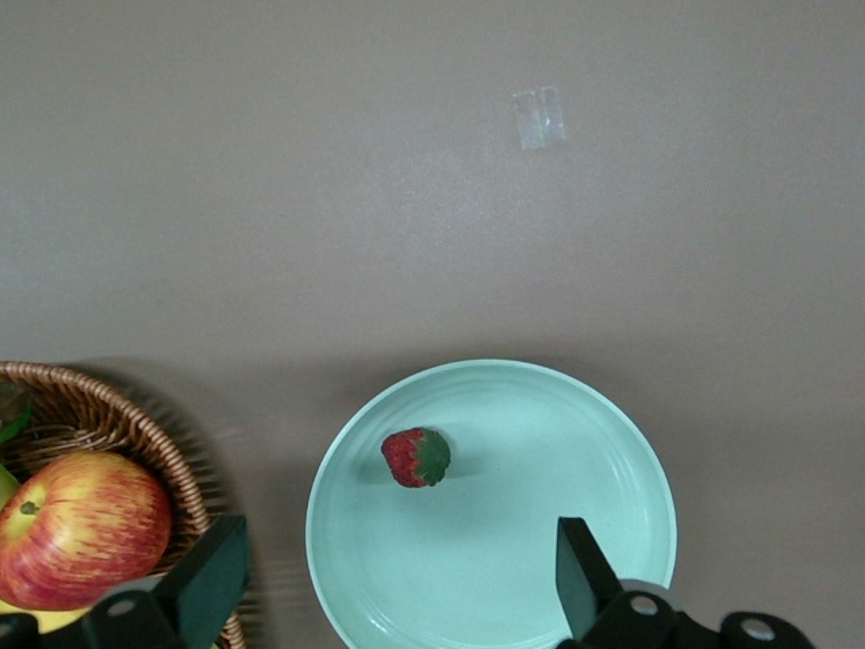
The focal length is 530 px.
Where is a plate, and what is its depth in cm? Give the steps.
Pixel: (527, 568)
Edges: (308, 504), (673, 504)
Size in the image = 673 - 308 = 365 px
True size: about 19.1 cm
Depth = focal length * true size / size in the image = 530 * 19.1 / 365 = 27.7 cm
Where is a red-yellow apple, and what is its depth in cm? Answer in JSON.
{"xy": [81, 527], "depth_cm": 23.6}
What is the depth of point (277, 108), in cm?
28.5
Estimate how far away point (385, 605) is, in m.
0.300
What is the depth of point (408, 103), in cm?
28.1
